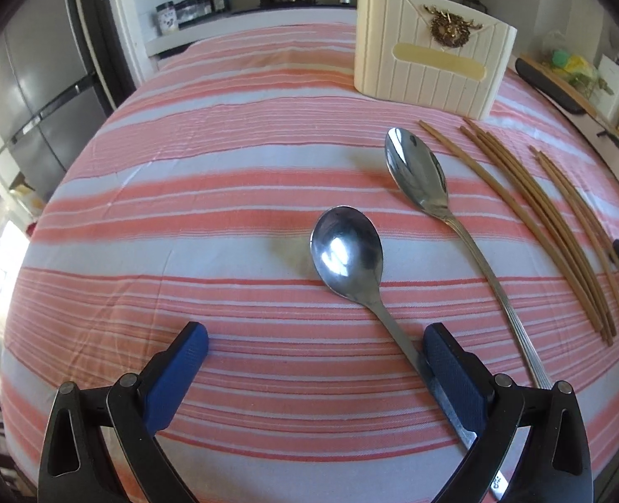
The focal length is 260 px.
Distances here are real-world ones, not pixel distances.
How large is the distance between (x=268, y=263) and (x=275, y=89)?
0.206 m

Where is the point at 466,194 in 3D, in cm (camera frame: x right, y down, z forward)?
(10.9, -3.9, 15.1)

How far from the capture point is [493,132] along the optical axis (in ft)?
0.657

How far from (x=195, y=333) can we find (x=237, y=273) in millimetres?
39

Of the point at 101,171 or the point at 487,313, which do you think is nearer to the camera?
the point at 487,313

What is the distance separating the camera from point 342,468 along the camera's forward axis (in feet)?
0.251

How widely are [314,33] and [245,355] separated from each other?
0.596 metres

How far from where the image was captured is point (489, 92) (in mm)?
177

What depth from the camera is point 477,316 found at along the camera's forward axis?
0.356ft

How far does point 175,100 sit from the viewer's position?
243mm

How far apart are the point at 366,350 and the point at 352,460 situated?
51 millimetres

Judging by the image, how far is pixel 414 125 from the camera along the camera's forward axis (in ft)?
0.633

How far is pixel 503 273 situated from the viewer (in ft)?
0.392

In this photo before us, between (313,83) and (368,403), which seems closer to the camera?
(368,403)

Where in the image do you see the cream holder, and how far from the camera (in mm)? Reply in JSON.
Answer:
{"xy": [428, 57], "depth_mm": 169}

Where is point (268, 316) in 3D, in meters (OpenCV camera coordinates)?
(-0.019, 0.030, 0.114)

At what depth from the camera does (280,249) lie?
0.132 metres

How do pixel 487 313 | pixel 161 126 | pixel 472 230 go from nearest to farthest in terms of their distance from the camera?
pixel 487 313 < pixel 472 230 < pixel 161 126
